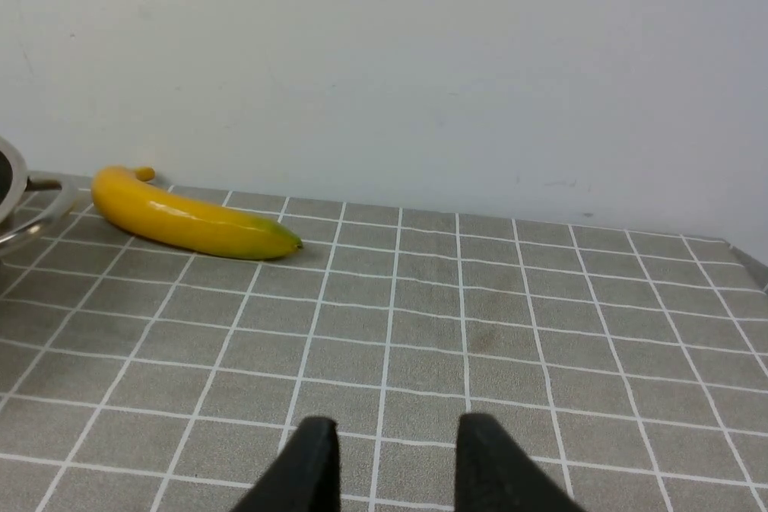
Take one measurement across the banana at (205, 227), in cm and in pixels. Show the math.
Actual size ≈ 15.5 cm
Edge pixels: (93, 180), (274, 257)
Size in pixels = √((274 − 93)² + (257 − 180)²) = 197 px
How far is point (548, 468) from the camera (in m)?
0.348
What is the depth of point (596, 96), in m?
0.540
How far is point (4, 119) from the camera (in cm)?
58.6
